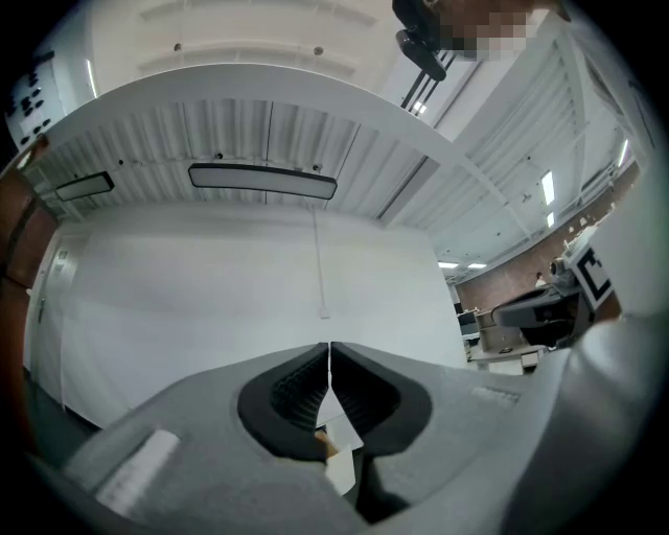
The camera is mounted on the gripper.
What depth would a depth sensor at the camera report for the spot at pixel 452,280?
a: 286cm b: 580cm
b
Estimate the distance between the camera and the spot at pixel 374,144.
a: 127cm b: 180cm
a
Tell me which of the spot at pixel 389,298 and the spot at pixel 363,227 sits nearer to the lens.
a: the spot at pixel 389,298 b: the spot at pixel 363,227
a
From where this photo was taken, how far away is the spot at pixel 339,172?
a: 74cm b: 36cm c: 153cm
c
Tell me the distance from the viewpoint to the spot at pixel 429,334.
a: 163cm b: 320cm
a
